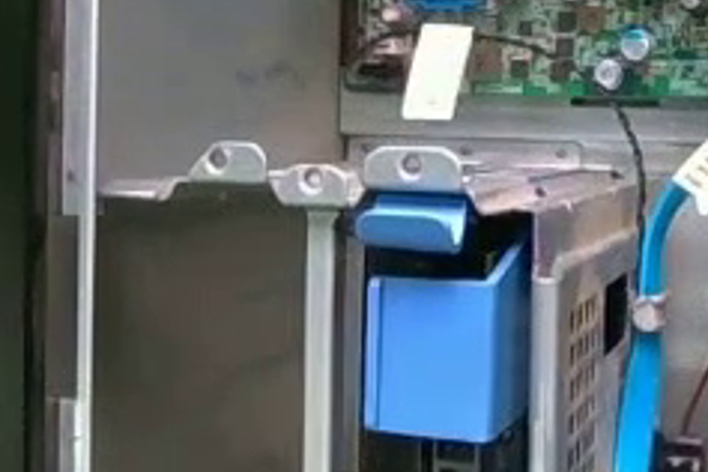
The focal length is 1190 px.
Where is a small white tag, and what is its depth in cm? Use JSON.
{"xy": [437, 64], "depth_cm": 28.5}
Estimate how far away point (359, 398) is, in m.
0.21
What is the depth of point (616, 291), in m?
0.26
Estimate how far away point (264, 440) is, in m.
0.32
